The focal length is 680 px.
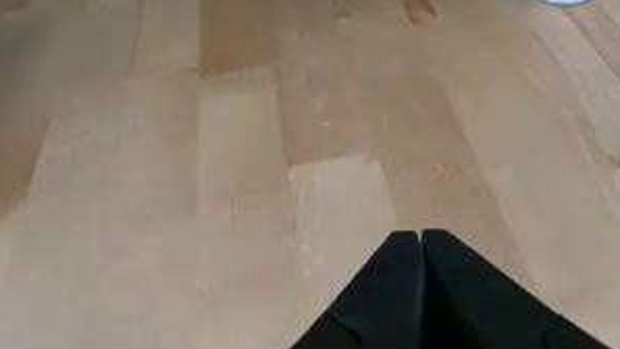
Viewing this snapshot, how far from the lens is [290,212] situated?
32.9cm

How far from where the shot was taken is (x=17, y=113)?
0.43 metres

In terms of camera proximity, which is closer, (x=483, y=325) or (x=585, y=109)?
(x=483, y=325)

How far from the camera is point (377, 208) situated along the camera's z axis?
322 mm

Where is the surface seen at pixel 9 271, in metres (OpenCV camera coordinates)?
(-0.144, 0.046, 0.329)

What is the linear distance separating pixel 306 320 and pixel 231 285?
4.0 cm

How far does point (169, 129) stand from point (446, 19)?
0.631 ft

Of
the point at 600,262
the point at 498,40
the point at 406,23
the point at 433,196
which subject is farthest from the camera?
the point at 406,23

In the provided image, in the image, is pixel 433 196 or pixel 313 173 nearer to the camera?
pixel 433 196

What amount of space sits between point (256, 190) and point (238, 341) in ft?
0.29

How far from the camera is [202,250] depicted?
0.32m

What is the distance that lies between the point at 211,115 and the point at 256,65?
0.176 ft

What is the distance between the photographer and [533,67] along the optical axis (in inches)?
15.17

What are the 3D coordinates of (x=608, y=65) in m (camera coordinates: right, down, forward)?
(0.171, -0.062, 0.377)

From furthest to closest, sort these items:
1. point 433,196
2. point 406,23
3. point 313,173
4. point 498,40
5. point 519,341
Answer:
point 406,23
point 498,40
point 313,173
point 433,196
point 519,341

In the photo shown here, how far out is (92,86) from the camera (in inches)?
17.34

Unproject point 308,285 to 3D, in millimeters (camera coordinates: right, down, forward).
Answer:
(0, 48, 295)

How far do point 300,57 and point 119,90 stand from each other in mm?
117

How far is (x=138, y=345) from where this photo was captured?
0.937 ft

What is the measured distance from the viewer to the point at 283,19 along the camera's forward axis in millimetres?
467

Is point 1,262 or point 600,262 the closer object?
point 600,262

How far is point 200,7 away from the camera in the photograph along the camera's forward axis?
19.59 inches

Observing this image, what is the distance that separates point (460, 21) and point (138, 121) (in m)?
0.21
